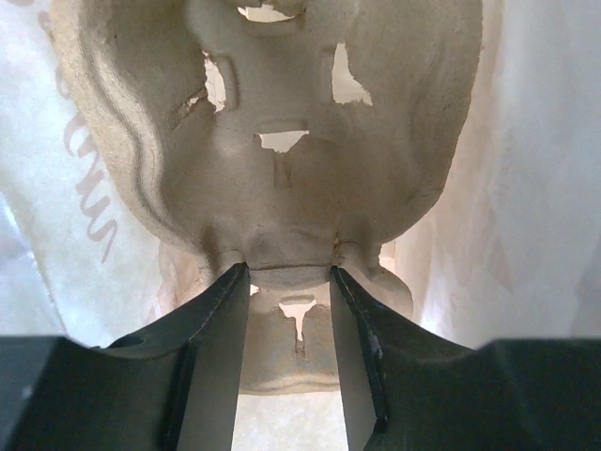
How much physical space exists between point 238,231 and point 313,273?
0.036 m

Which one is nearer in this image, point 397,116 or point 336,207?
point 397,116

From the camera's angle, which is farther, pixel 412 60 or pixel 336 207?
pixel 336 207

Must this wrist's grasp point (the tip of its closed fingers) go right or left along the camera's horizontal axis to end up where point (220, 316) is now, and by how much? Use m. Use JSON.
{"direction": "left", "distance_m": 0.017}

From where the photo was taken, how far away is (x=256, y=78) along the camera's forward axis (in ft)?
0.452

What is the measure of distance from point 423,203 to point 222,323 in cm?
8.5

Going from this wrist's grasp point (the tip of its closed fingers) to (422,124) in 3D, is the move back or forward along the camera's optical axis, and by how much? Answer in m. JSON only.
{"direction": "back", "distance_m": 0.029}

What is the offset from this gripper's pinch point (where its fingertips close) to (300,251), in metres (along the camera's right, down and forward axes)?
(0.005, -0.009, 0.005)

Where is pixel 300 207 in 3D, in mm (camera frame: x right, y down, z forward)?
(3, -9, 155)

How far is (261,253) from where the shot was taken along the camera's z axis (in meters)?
0.154

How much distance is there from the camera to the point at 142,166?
11.9 centimetres

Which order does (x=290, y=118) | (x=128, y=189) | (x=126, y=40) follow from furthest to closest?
(x=290, y=118)
(x=128, y=189)
(x=126, y=40)

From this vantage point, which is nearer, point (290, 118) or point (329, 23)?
point (329, 23)

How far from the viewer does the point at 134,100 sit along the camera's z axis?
0.105m

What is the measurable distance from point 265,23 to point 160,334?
0.108 metres

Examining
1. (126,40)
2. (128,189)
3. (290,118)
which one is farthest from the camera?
(290,118)

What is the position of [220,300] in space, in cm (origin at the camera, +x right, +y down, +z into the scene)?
(-2.0, 2.0, 10.2)

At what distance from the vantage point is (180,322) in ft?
0.284

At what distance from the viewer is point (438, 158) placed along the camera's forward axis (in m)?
0.124

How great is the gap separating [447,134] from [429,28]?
0.033 metres

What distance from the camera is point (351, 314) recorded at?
0.313 ft

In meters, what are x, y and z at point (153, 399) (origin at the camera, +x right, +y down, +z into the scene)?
(-0.020, 0.025, 0.054)

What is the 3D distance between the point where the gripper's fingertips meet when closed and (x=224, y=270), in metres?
0.028

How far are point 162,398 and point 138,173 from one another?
8.4 centimetres

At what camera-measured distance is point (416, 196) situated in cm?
13.4

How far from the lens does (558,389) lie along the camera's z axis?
31mm
